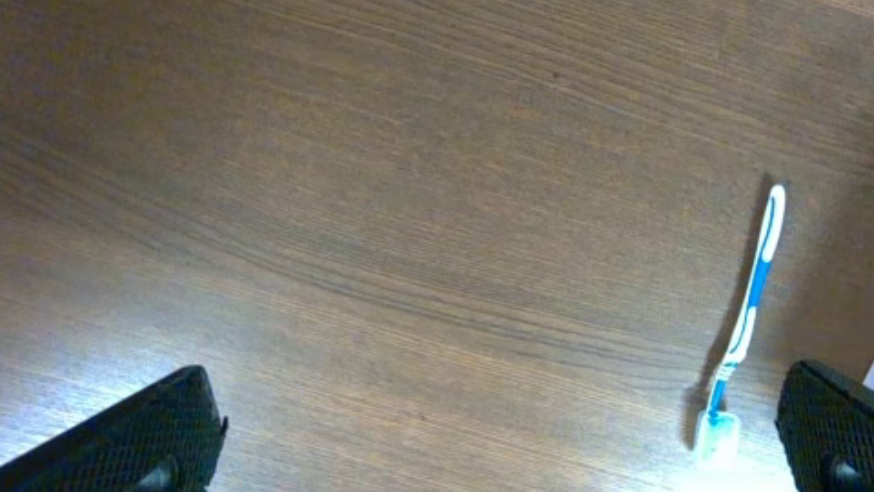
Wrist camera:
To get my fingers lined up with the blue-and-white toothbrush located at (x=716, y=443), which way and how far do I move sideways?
The left/right gap between the gripper fingers and the blue-and-white toothbrush located at (x=716, y=443) measures 14.0 cm to the right.
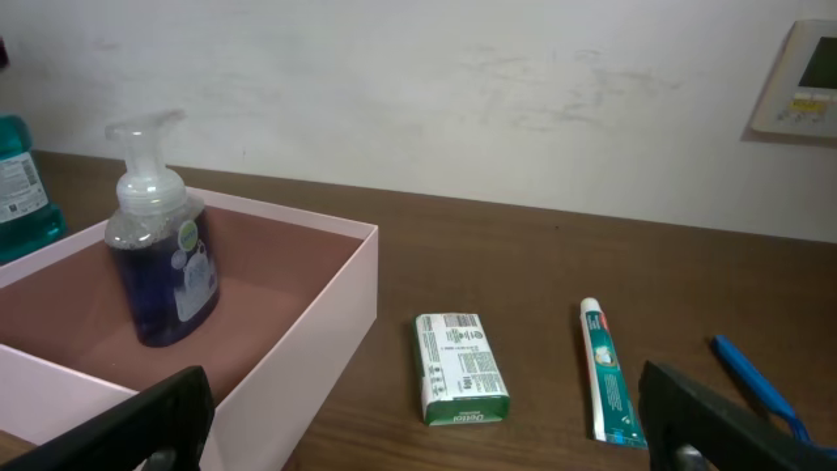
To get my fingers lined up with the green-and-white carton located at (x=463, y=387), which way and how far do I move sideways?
The left/right gap between the gripper fingers and the green-and-white carton located at (x=463, y=387) measures 3.1 cm to the right.
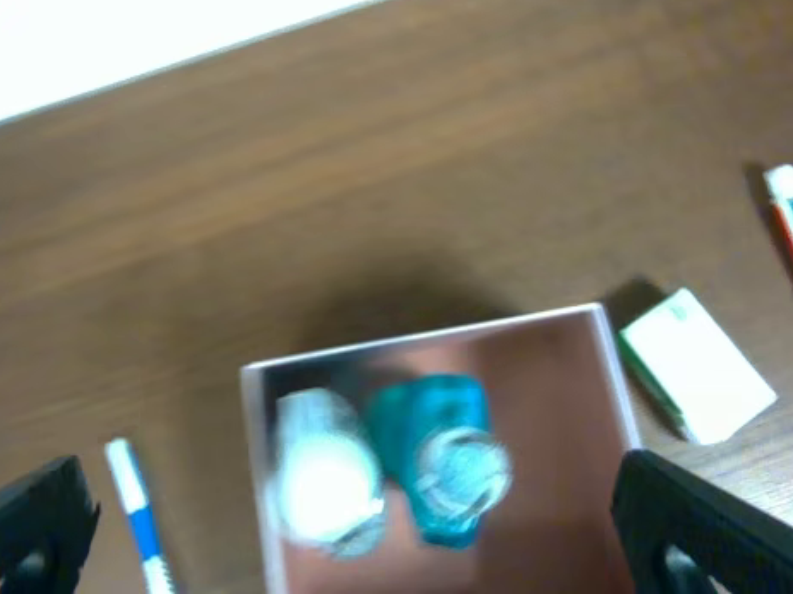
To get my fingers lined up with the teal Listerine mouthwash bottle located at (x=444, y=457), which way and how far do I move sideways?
The left/right gap between the gripper fingers and the teal Listerine mouthwash bottle located at (x=444, y=457) measures 3.3 cm to the right.
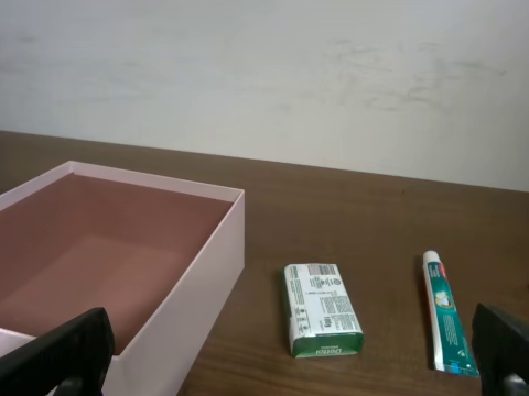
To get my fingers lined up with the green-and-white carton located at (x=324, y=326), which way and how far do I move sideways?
The left/right gap between the gripper fingers and the green-and-white carton located at (x=324, y=326) measures 3.1 cm to the right.
